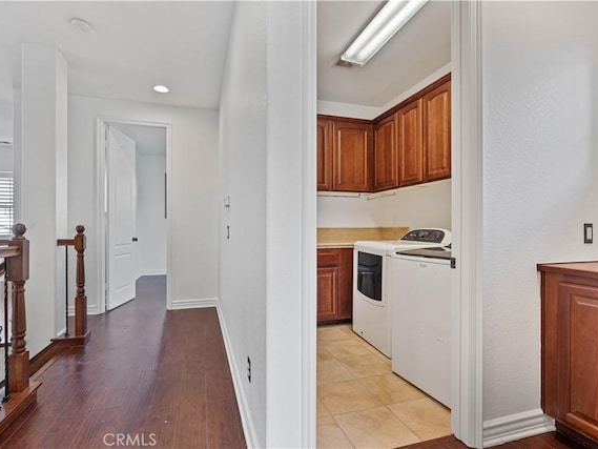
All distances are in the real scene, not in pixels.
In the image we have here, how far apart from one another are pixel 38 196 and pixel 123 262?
167 centimetres

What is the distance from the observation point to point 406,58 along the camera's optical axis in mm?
2646

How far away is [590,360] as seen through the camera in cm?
144

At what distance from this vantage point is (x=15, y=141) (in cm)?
312

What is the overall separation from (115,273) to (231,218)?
2497 millimetres

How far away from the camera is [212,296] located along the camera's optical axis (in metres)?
3.97

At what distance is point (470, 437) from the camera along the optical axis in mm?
1480

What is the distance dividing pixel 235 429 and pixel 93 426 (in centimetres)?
76

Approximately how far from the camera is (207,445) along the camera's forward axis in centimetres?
147

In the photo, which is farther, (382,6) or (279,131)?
(382,6)

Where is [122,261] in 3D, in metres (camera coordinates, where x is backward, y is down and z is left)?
(-4.02, 0.50, 2.39)

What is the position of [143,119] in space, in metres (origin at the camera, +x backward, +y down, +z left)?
(-3.69, -1.30, 1.93)

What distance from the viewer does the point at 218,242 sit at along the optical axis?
12.7 ft

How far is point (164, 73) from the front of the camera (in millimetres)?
3019

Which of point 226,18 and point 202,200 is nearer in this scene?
point 226,18

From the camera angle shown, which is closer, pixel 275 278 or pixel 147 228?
pixel 275 278

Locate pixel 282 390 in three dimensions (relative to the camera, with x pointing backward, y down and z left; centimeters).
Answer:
(-108, 59, 6)

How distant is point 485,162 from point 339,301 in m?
2.17

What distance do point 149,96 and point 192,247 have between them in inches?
74.3

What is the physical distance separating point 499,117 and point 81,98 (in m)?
4.10

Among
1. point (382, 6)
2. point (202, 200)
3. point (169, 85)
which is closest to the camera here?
point (382, 6)

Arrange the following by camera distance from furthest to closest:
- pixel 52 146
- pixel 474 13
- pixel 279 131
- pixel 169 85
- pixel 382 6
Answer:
pixel 169 85
pixel 52 146
pixel 382 6
pixel 474 13
pixel 279 131

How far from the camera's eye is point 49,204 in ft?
8.55
